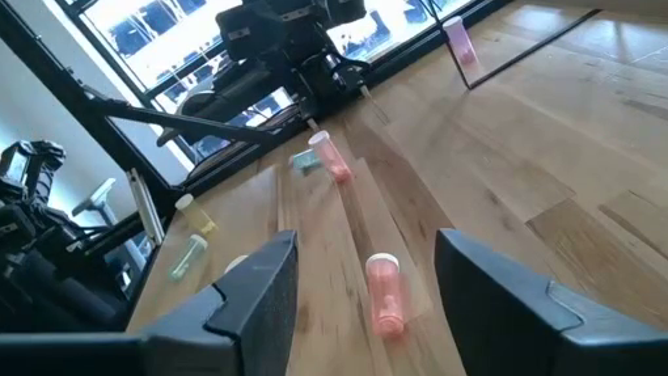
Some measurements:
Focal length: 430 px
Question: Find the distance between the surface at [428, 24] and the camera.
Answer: ~0.790 metres.

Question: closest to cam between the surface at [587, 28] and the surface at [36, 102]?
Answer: The surface at [587, 28].

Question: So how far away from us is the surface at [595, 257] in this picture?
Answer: ~0.271 metres.

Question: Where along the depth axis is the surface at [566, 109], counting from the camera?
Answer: ~0.403 metres.

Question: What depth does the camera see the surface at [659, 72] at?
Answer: ~0.371 metres.

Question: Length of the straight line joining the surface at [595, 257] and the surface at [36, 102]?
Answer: ~3.043 metres.

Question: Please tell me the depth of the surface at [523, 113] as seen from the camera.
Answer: ~0.435 metres.

